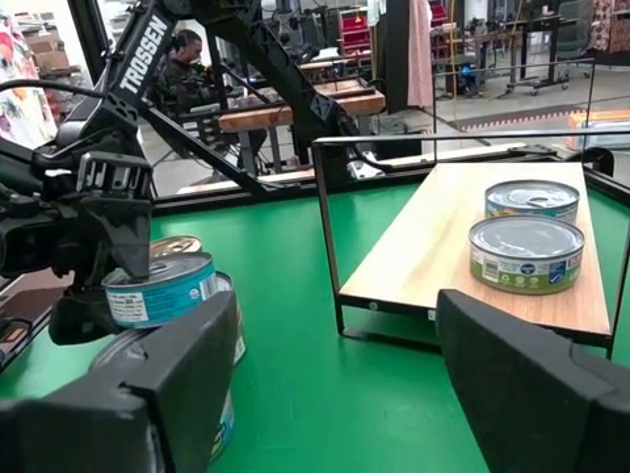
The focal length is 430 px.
Say whether pixel [103, 180] is located less than 62 cm from the camera that shot this.
Options: Yes | No
Yes
Q: distance between pixel [542, 450] and pixel [610, 298]?
Options: 21.5 cm | 38.8 cm
38.8 cm
How far is pixel [397, 54] from me, looking through this camera?
Options: 482.5 cm | 677.6 cm
482.5 cm
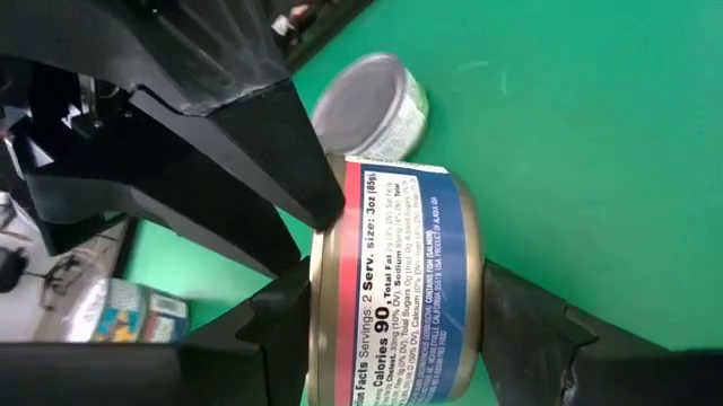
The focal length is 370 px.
Say whether pixel [662, 37] is located less than 10 cm from the camera that shot this.
Options: No | Yes
No
Q: distance between pixel [214, 218] and pixel [662, 37]?
Options: 21.2 cm | 38.7 cm
21.2 cm
How far is pixel [358, 120] from me, looking through this camera?
Options: 44.3 cm | 24.4 cm
24.4 cm
